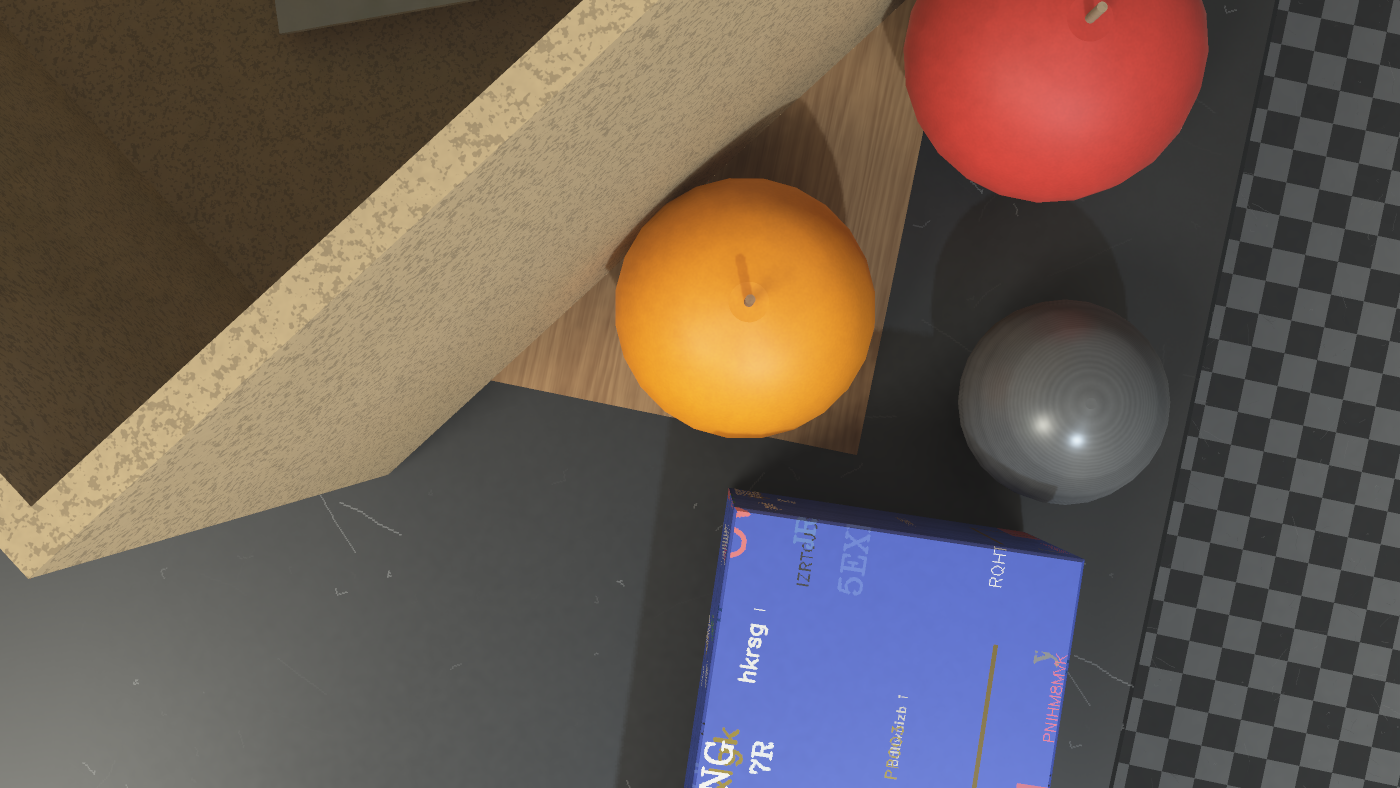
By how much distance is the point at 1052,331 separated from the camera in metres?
0.36

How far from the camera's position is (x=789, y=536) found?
0.35m

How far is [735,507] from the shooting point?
0.35 metres

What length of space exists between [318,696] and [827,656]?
162 mm

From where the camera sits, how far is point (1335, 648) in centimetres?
106.6

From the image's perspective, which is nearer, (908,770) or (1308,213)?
(908,770)

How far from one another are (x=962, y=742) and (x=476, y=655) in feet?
0.49

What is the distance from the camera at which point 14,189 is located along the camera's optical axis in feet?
0.96

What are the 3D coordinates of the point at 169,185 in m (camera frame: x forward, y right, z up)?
(0.407, -0.157, 0.062)

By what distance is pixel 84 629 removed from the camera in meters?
0.41

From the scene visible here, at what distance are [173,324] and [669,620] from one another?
0.17m

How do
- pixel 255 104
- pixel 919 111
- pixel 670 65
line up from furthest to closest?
pixel 255 104, pixel 919 111, pixel 670 65

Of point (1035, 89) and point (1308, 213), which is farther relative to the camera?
point (1308, 213)

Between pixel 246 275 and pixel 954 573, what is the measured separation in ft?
0.73

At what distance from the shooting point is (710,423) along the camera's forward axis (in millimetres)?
364

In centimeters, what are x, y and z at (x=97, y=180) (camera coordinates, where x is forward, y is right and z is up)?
(35.8, -15.6, 5.5)

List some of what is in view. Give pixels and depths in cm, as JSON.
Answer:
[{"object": "ball", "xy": [1064, 402], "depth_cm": 35.5}]

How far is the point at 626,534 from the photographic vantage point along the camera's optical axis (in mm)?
412
